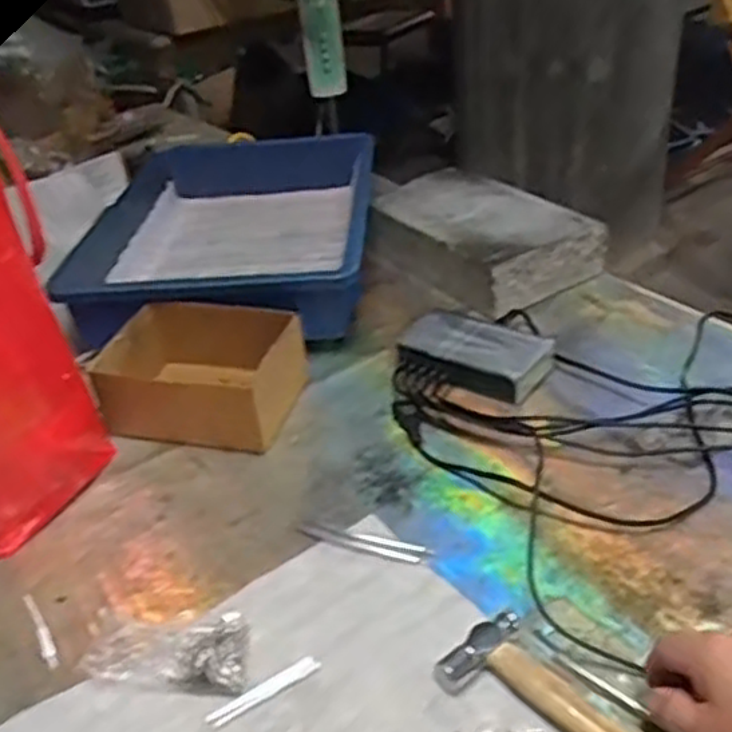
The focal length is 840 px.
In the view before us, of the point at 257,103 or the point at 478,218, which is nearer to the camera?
the point at 478,218

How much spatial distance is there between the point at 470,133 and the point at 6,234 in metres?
1.380

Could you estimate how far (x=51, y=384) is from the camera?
60.7 cm

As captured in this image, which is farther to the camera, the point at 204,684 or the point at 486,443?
the point at 486,443

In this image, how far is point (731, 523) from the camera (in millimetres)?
584

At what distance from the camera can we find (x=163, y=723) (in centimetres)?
49.7

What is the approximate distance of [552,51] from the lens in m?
1.488

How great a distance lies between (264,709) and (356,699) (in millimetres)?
55

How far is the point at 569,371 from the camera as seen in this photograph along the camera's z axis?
0.736 meters

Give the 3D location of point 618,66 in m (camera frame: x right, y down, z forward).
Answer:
(0.454, -0.537, 1.509)

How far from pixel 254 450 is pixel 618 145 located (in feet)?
3.945

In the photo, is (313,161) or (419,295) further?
(313,161)

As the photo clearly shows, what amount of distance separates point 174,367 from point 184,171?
372 mm

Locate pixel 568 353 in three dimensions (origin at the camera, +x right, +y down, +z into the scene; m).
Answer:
(0.179, -0.011, 0.746)

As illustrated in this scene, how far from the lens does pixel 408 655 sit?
0.522 meters

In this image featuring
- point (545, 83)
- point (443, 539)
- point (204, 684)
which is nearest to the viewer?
point (204, 684)

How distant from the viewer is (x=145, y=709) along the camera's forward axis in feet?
1.651

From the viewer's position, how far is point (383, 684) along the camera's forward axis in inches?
19.97

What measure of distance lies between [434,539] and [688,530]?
6.96 inches

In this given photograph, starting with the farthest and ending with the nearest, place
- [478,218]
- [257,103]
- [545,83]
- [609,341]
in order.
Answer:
[257,103], [545,83], [478,218], [609,341]

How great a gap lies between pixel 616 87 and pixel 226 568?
127.7cm

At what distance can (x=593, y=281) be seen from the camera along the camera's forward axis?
0.859m

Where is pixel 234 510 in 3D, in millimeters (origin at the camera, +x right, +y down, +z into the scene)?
(-99, 109, 641)
